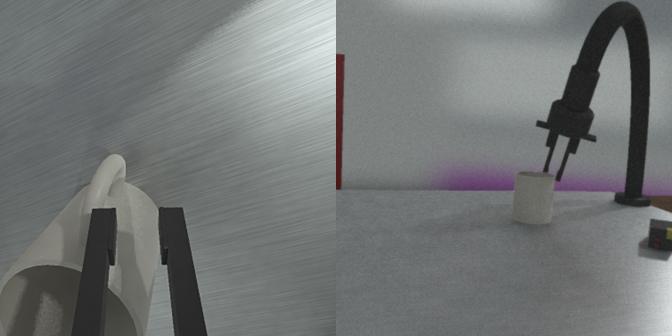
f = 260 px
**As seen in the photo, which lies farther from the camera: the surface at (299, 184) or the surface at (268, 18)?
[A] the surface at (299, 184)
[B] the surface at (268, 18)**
A

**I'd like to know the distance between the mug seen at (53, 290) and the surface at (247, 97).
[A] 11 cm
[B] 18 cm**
B

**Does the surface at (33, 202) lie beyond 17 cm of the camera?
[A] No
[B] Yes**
B

